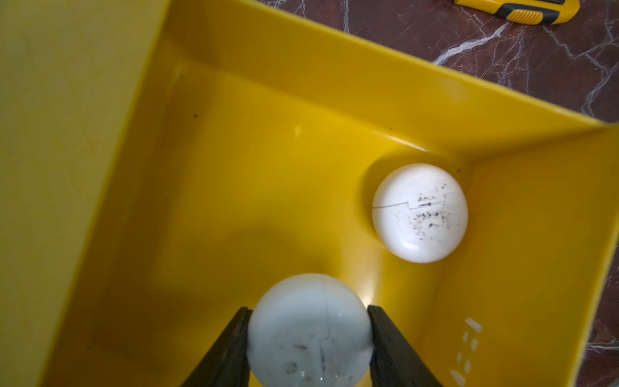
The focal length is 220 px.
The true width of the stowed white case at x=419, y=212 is 4.7 centimeters.
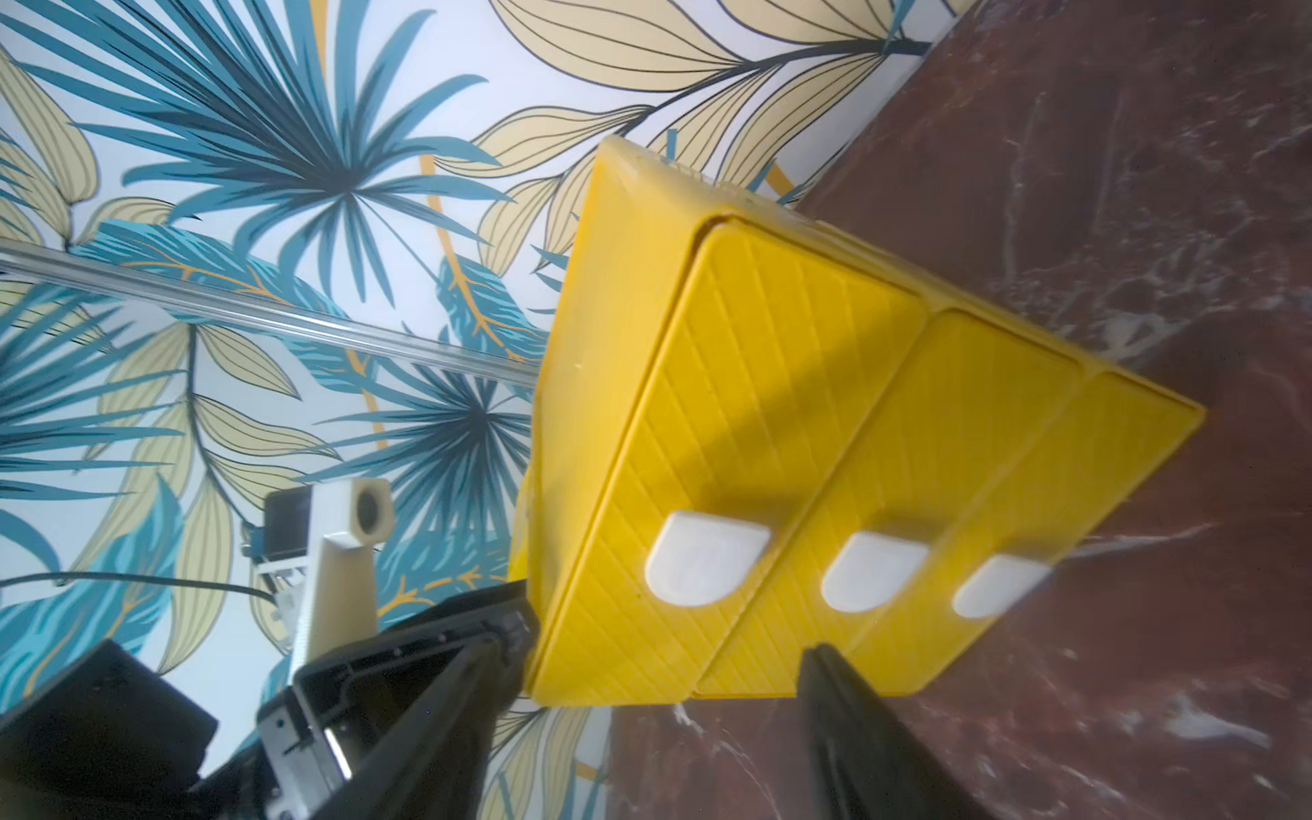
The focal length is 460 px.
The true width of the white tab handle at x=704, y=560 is 3.4 centimeters.
